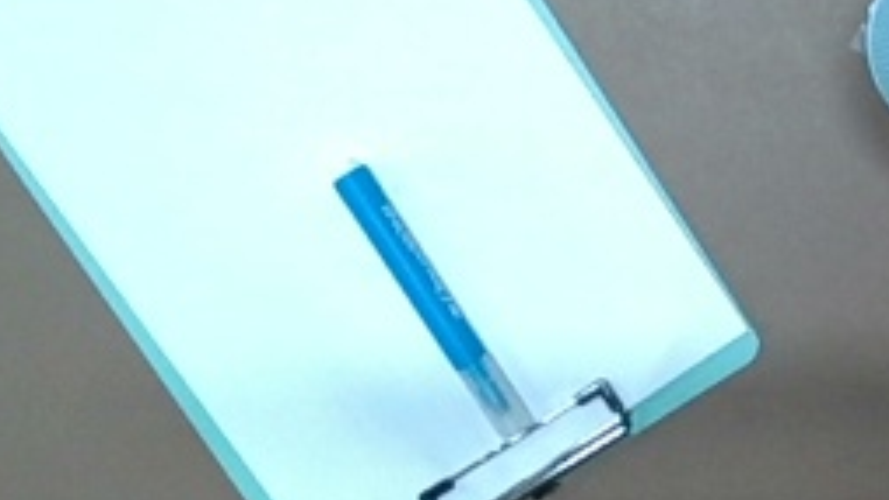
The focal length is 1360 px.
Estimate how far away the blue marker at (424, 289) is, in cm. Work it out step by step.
Actual size ≈ 13.0 cm
Edges: (347, 172), (521, 434)
Apparent size = √((521 - 347)² + (434 - 172)²) = 315 px
Depth = focal length · actual size / apparent size = 1360 · 13.0 / 315 = 56.1 cm
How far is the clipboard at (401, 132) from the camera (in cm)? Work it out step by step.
Actual size ≈ 22.0 cm
Edges: (125, 324), (556, 26)
Apparent size = √((556 - 125)² + (324 - 26)²) = 524 px
Depth = focal length · actual size / apparent size = 1360 · 22.0 / 524 = 57.1 cm
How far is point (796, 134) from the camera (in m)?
0.558
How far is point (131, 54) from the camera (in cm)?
55.3
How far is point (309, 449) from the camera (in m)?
0.578
